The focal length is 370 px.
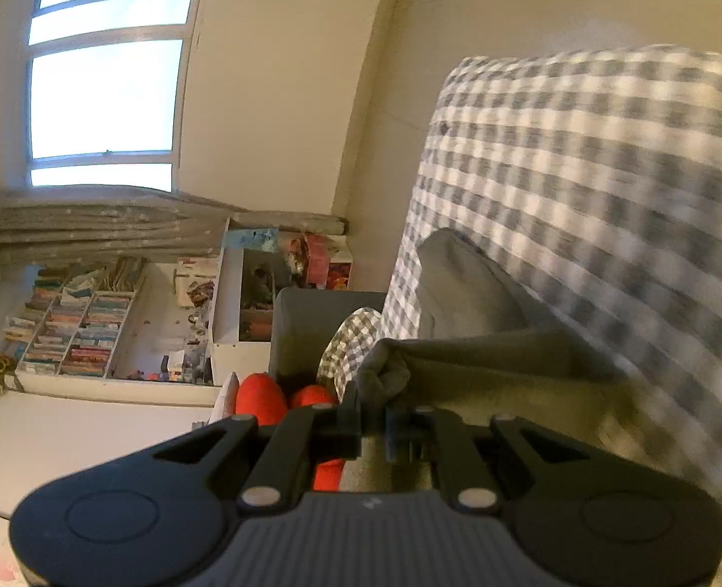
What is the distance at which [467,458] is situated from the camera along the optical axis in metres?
0.067

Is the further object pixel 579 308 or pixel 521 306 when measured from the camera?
pixel 521 306

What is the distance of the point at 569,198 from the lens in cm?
19.5

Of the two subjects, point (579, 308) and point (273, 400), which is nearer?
point (579, 308)

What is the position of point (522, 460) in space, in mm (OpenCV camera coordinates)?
(32, 33, 63)

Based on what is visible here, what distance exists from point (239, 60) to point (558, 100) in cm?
180.0

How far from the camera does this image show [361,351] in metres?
0.708

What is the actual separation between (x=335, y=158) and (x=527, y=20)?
136.3cm

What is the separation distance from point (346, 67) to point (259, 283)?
1204 millimetres

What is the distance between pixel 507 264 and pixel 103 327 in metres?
1.752

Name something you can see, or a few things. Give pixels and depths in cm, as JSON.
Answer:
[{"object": "bunched curtain", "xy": [94, 219], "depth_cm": 157.1}, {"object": "checked sheet", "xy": [591, 170], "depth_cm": 17.6}]

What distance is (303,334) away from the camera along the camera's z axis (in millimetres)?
728

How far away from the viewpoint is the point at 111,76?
135.7cm

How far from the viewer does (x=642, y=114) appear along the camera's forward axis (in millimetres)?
136

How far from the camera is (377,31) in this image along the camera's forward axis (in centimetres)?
151.9

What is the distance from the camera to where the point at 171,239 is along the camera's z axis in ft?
5.914

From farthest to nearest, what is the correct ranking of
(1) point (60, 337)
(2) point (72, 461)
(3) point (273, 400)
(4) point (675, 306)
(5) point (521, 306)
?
(1) point (60, 337) > (2) point (72, 461) > (3) point (273, 400) > (5) point (521, 306) > (4) point (675, 306)

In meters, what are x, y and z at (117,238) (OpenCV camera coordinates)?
(-1.326, -0.307, 1.677)
